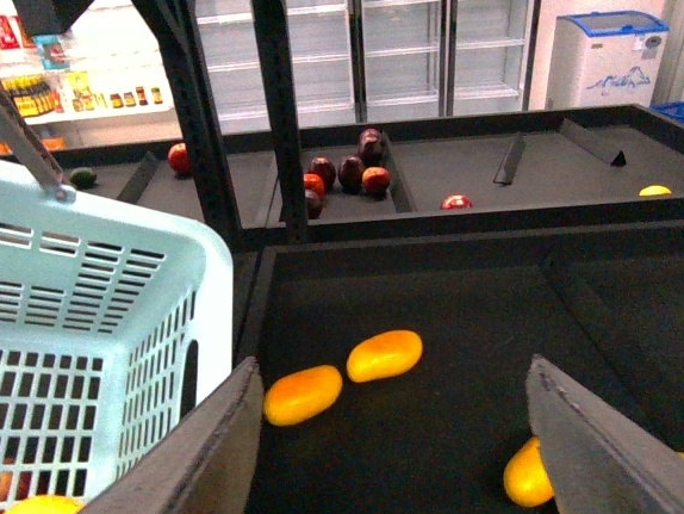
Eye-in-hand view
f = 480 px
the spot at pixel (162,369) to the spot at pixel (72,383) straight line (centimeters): 12.3
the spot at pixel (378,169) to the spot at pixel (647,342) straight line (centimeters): 68.0
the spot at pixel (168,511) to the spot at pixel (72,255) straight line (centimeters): 35.3
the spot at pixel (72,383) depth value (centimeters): 44.2
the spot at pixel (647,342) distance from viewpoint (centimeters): 71.3
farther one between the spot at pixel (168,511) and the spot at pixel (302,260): spot at pixel (302,260)
